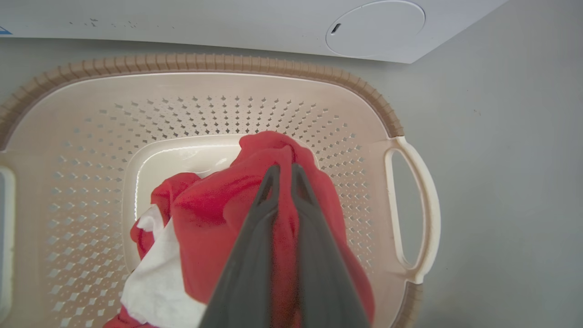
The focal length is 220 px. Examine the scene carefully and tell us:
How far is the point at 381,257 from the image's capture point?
0.679 feet

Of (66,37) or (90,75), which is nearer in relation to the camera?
(90,75)

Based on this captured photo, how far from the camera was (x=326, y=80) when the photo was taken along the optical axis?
0.186m

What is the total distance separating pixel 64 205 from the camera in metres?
0.182

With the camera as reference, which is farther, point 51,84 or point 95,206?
point 95,206

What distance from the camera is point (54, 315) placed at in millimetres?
155

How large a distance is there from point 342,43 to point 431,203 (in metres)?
0.233

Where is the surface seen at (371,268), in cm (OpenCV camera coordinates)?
(7.9, 10.8, 21.5)

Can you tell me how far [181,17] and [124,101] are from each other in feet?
0.393

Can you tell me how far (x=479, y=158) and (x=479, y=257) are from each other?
166 millimetres

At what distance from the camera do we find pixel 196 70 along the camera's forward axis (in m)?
0.170

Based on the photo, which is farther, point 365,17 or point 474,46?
point 474,46

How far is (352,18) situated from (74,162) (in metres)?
0.312

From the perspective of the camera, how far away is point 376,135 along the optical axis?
0.208 meters

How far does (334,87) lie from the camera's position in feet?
0.626

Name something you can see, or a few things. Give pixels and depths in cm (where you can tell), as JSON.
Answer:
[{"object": "basket", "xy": [205, 61], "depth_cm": 16.7}, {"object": "red clothes", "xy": [213, 204]}, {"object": "side handle", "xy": [419, 214]}]

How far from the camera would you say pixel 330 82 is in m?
0.187

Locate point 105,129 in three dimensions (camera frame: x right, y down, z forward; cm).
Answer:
(-17.5, -2.7, 20.9)
